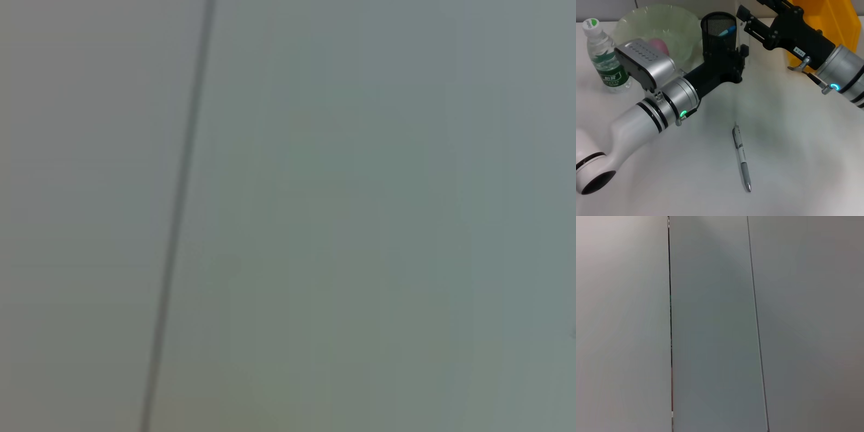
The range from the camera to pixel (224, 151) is 47.1cm.
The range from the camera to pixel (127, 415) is 44.5cm.
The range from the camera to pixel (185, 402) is 46.5cm.
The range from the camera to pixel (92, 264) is 42.9cm.
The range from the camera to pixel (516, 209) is 61.5cm.
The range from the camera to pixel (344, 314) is 52.8cm.
